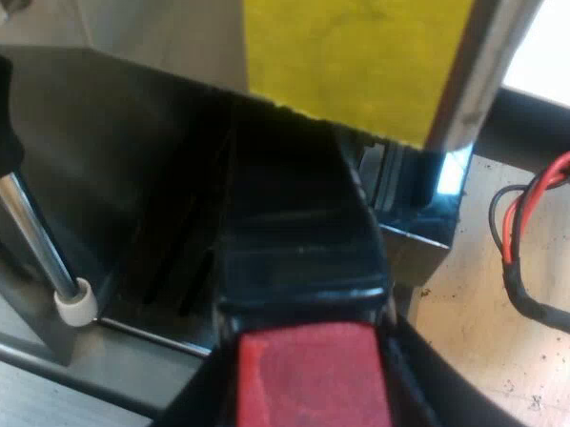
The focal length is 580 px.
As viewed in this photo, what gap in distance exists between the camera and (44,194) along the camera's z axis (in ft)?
0.624

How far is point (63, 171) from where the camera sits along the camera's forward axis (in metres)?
0.198

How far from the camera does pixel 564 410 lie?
0.928 feet

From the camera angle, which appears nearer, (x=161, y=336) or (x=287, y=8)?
(x=287, y=8)

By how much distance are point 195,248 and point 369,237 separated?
172 millimetres

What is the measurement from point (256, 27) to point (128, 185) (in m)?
0.189

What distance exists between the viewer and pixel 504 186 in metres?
0.357

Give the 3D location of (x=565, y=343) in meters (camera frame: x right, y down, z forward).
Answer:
(0.146, 0.068, 0.302)

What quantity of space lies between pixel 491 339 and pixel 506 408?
35 mm

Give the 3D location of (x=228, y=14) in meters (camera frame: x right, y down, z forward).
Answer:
(-0.007, -0.024, 0.072)

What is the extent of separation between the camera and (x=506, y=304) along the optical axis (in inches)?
12.32

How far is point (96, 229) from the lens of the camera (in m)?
0.232

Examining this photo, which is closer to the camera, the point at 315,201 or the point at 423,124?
the point at 423,124

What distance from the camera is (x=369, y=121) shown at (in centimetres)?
7.5

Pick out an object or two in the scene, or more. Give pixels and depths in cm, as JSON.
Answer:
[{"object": "steel steam wand", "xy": [28, 231], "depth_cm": 16.8}]

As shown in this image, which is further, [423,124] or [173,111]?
[173,111]

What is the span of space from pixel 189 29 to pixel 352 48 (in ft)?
0.073

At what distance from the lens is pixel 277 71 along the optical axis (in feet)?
0.248
